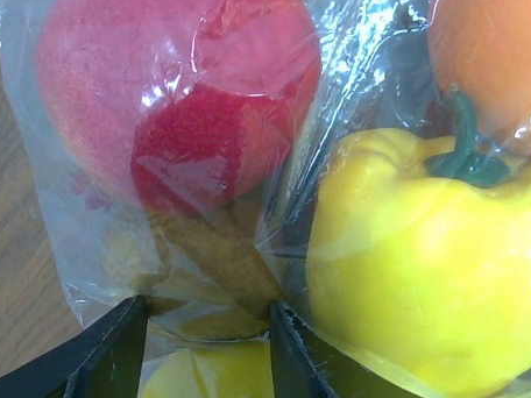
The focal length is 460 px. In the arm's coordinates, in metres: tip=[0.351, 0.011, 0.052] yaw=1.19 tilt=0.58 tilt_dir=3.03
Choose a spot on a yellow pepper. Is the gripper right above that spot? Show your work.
Yellow pepper: pixel (451, 268)
Spot straight below the gripper: (207, 308)
Error right in the image ≈ 0.066 m
Error up in the image ≈ 0.027 m
Image right, in the arm's axes = (cos(yaw), sin(yaw)) = (cos(1.19), sin(1.19)) = (0.372, 0.928)
Image up, in the arm's axes = (-sin(yaw), cos(yaw)) = (-0.928, 0.372)
Move = error right × image right + error up × image up = 0.066 × (0.372, 0.928) + 0.027 × (-0.928, 0.372) = (-0.001, 0.071) m
New position = tip + move = (0.351, 0.011) + (-0.001, 0.071) = (0.350, 0.082) m
Length of the move = √((-0.001)² + 0.071²) = 0.071 m
Lined up (within 0.02 m)? 0.071 ≥ 0.02, so no
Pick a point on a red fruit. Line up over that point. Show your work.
Red fruit: pixel (179, 56)
Spot straight below the gripper: (207, 308)
Error right in the image ≈ -0.004 m
Error up in the image ≈ 0.076 m
Image right, in the arm's axes = (cos(yaw), sin(yaw)) = (cos(1.19), sin(1.19)) = (0.372, 0.928)
Image up, in the arm's axes = (-sin(yaw), cos(yaw)) = (-0.928, 0.372)
Move = error right × image right + error up × image up = -0.004 × (0.372, 0.928) + 0.076 × (-0.928, 0.372) = (-0.072, 0.025) m
New position = tip + move = (0.351, 0.011) + (-0.072, 0.025) = (0.279, 0.036) m
Length of the move = √((-0.072)² + 0.025²) = 0.076 m
Lined up already (within 0.02 m)? 0.076 ≥ 0.02, so no
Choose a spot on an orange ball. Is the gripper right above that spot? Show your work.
Orange ball: pixel (512, 14)
Spot straight below the gripper: (207, 308)
Error right in the image ≈ 0.076 m
Error up in the image ≈ 0.087 m
Image right, in the arm's axes = (cos(yaw), sin(yaw)) = (cos(1.19), sin(1.19)) = (0.372, 0.928)
Image up, in the arm's axes = (-sin(yaw), cos(yaw)) = (-0.928, 0.372)
Move = error right × image right + error up × image up = 0.076 × (0.372, 0.928) + 0.087 × (-0.928, 0.372) = (-0.052, 0.103) m
New position = tip + move = (0.351, 0.011) + (-0.052, 0.103) = (0.299, 0.114) m
Length of the move = √((-0.052)² + 0.103²) = 0.115 m
Lined up (within 0.02 m)? 0.115 ≥ 0.02, so no
